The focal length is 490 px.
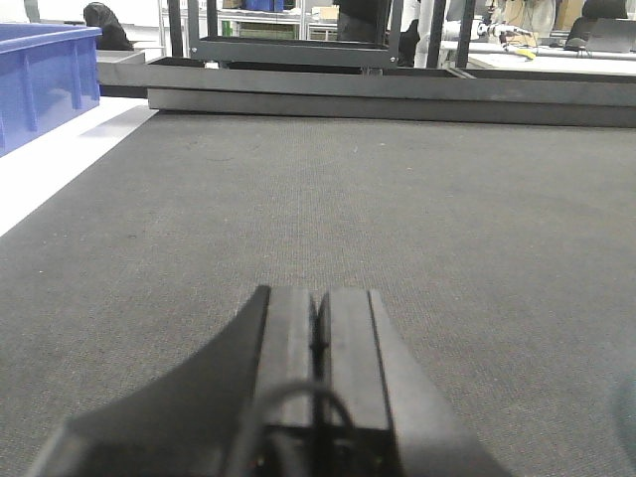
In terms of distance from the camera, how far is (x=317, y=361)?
9.0cm

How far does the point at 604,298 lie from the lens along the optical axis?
40.4 centimetres

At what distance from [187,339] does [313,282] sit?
0.387ft

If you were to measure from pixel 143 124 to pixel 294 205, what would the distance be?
1.470 ft

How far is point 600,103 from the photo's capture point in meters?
0.985

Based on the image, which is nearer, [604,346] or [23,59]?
[604,346]

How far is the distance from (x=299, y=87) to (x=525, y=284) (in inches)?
25.31

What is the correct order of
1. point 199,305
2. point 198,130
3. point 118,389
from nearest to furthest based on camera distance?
point 118,389 → point 199,305 → point 198,130

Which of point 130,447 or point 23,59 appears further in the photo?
point 23,59

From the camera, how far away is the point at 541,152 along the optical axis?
803mm

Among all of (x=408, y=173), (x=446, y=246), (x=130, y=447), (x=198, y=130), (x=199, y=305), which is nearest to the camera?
(x=130, y=447)

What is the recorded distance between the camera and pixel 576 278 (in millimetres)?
432

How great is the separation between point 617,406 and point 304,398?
29.5 centimetres

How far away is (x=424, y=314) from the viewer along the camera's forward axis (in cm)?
37.1

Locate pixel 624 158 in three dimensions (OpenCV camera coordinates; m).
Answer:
(0.511, -0.094, 0.794)

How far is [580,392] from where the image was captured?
0.992 ft

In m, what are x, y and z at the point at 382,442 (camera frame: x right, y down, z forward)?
(0.012, 0.035, 0.076)

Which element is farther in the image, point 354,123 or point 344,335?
point 354,123

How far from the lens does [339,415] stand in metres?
0.077

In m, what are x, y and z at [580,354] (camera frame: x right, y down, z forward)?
(0.186, 0.093, 0.335)

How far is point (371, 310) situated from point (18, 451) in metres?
0.233

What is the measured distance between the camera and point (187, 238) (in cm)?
47.5

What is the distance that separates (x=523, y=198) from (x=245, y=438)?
61.2 centimetres
